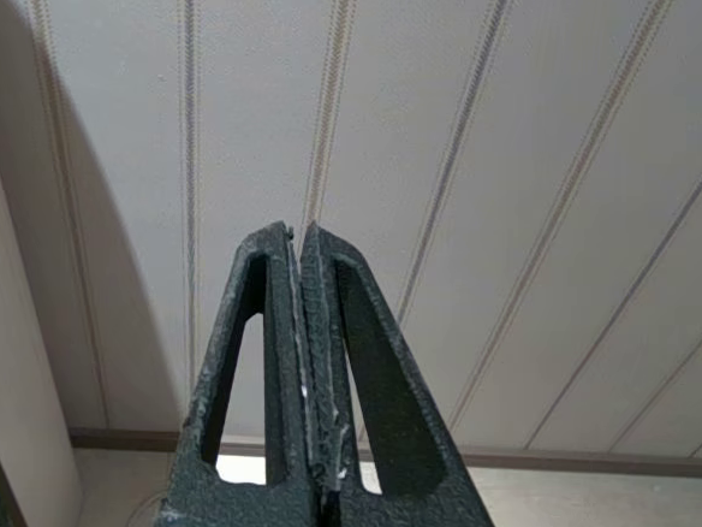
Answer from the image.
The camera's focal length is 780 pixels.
depth reading for point (x=143, y=87):
24.1 inches
depth reading for point (x=447, y=35):
23.1 inches
depth reading for point (x=81, y=253):
30.4 inches
depth reading for point (x=119, y=173):
26.9 inches
depth reading for point (x=350, y=214):
28.5 inches
depth reading for point (x=659, y=446):
41.9 inches
camera range to point (x=216, y=188):
27.4 inches
